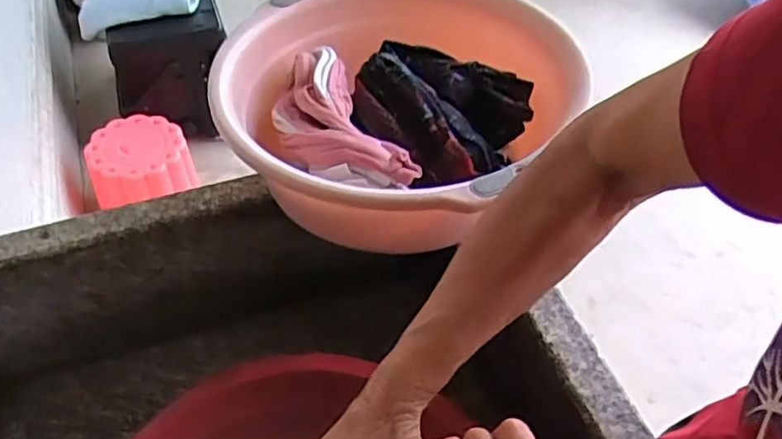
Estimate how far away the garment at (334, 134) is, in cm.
57.3
